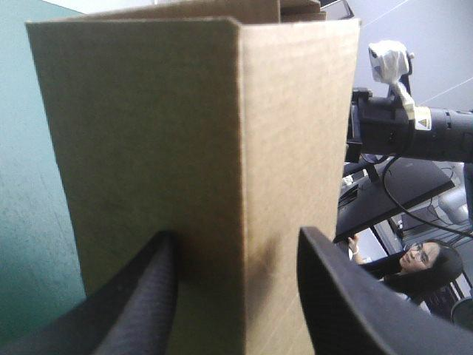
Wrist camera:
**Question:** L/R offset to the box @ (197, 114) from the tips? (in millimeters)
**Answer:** 11 to the left

